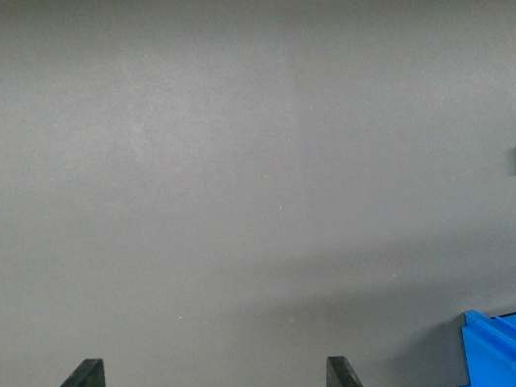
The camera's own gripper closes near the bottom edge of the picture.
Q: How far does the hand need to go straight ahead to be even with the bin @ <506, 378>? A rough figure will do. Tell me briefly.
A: About 26 cm.
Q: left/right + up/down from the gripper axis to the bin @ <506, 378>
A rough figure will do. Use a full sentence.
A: Move the gripper 32 cm to the right and 12 cm down.
